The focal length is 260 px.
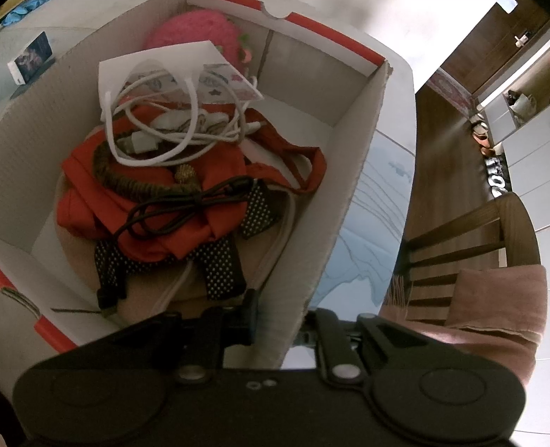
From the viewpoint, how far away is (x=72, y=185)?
0.132 meters

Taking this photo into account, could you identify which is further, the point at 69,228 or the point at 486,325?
the point at 486,325

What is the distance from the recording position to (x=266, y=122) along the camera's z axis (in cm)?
22.8

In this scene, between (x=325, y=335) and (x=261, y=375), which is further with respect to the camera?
(x=325, y=335)

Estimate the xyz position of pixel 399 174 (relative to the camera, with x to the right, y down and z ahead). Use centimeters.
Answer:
(14.9, -6.1, 28.3)

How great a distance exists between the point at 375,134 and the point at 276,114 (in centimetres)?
12.6

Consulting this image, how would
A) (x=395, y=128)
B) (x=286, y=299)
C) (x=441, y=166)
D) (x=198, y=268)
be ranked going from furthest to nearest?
1. (x=441, y=166)
2. (x=395, y=128)
3. (x=198, y=268)
4. (x=286, y=299)

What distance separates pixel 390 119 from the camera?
12.33 inches

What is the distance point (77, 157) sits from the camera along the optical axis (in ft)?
0.444

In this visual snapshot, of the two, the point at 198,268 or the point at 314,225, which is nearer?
the point at 314,225

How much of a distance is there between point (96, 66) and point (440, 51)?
1241 millimetres

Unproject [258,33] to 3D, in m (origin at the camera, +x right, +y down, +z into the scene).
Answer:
(-0.015, -0.182, 0.200)

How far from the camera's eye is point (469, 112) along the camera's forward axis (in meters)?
1.837

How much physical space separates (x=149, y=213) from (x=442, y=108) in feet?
7.680

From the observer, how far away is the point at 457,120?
67.54 inches

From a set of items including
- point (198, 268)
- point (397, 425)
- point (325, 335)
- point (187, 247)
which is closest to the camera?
point (397, 425)

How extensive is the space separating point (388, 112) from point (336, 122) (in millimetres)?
114

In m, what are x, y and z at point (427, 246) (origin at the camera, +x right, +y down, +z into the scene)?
(0.392, 0.053, 0.585)

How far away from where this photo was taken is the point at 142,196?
0.427 feet

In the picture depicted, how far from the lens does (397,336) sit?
0.231 ft

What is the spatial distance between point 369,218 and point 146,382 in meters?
0.242

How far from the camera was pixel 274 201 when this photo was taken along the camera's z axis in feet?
0.591

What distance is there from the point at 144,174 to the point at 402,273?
66.4 centimetres
